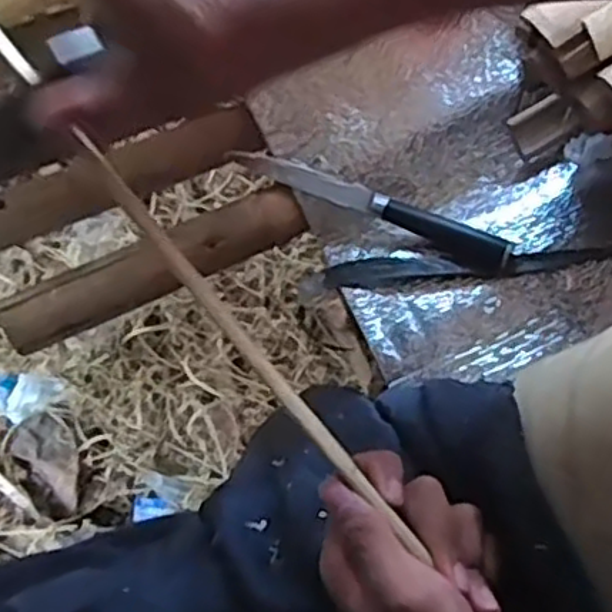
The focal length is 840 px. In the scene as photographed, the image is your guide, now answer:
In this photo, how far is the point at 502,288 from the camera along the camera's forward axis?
59.3 cm

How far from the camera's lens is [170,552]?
576 mm

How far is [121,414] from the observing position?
43.65 inches

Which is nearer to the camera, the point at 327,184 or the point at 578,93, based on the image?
the point at 578,93

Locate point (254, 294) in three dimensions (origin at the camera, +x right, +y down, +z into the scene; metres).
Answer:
(-0.063, -0.016, 1.160)

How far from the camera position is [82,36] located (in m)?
0.405

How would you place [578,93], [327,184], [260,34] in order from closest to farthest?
[260,34] → [578,93] → [327,184]

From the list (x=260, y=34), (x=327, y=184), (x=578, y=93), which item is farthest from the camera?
(x=327, y=184)

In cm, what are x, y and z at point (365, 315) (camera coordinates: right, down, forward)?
(4.5, 0.7, 60.5)

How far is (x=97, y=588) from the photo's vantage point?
58.7 centimetres

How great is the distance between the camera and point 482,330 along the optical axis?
59.0 cm

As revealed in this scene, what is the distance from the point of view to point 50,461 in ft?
3.677

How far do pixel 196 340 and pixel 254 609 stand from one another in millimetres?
692

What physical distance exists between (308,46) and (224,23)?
36 millimetres

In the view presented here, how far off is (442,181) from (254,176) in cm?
14.2

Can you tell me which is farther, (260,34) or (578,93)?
(578,93)

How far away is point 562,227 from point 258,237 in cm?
22.7

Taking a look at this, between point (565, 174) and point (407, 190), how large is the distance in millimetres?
120

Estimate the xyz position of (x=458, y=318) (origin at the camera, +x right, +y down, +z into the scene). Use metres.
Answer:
(0.110, 0.009, 0.593)

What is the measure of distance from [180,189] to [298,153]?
0.091m

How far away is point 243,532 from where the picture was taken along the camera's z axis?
1.735ft

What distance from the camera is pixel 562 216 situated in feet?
1.971

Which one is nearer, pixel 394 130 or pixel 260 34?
pixel 260 34
